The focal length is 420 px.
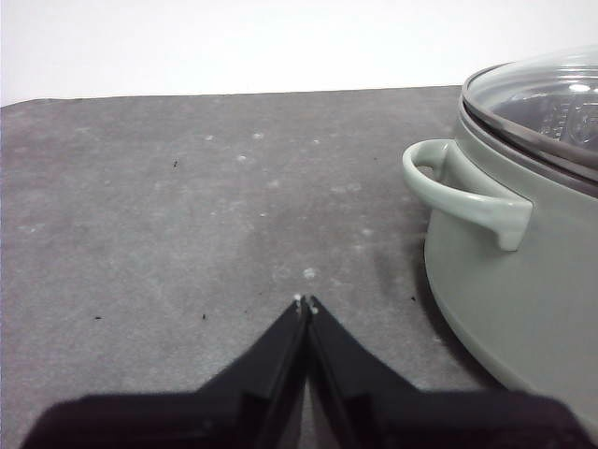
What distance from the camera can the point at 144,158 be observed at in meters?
0.504

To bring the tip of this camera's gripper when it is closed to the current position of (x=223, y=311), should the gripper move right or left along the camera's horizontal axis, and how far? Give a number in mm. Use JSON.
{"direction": "left", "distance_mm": 57}

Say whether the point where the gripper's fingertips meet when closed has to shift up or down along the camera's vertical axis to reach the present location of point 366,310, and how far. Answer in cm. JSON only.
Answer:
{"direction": "down", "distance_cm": 3.2}

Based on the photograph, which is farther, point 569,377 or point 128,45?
point 128,45

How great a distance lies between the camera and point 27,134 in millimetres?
582

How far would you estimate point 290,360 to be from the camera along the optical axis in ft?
0.308

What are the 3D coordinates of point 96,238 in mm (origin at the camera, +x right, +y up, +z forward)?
(-181, -12, 369)

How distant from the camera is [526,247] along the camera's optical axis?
188 mm

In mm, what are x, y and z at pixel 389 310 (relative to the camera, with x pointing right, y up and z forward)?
(57, -59, 292)

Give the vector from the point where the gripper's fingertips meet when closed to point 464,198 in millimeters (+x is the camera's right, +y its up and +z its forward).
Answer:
(68, 38, 50)

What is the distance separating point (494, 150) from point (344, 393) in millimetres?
153

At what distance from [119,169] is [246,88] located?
0.314m

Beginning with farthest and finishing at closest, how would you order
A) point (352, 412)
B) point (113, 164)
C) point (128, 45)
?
1. point (128, 45)
2. point (113, 164)
3. point (352, 412)

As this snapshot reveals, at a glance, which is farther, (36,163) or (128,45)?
(128,45)

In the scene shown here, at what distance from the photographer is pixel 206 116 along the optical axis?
2.053ft

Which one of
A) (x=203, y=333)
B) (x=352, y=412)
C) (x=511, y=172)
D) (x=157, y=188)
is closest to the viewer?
(x=352, y=412)

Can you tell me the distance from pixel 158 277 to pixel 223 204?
11.2 centimetres

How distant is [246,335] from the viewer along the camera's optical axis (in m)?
0.275

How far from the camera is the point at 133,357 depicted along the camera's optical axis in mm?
262

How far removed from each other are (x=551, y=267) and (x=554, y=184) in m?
0.037

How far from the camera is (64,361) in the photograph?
0.856 feet

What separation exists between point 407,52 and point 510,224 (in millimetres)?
611

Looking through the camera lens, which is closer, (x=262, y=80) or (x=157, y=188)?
(x=157, y=188)

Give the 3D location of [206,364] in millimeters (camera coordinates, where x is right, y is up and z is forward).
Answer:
(-60, -84, 258)

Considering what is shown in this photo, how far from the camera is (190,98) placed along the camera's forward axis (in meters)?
0.697

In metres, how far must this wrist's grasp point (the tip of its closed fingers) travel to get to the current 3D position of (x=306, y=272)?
0.194

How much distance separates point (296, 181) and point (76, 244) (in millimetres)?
214
